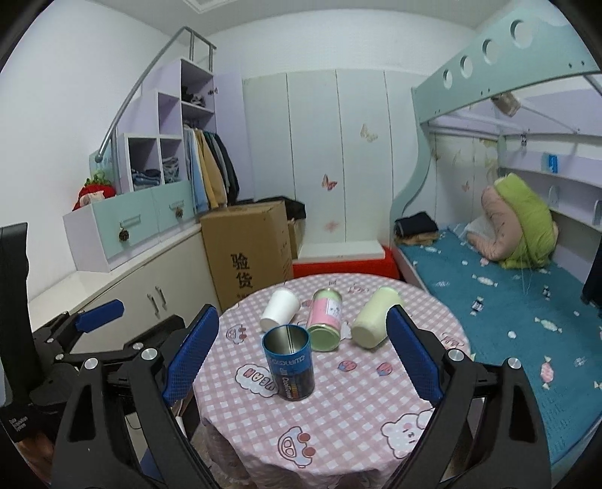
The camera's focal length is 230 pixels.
[INFO] point column 473, row 258 distance to camera (cm): 124
[INFO] the tall cardboard box at column 250, row 252 z distance from camera (cm): 127
[INFO] measured depth of the blue metal cup at column 290, row 362 (cm): 28
[INFO] estimated depth of the white paper cup at column 279, row 309 (cm): 48
[INFO] the pink-labelled can at column 324, row 319 camera range (cm): 41
[INFO] camera-to-pale green cup at column 373, row 321 distance (cm): 38
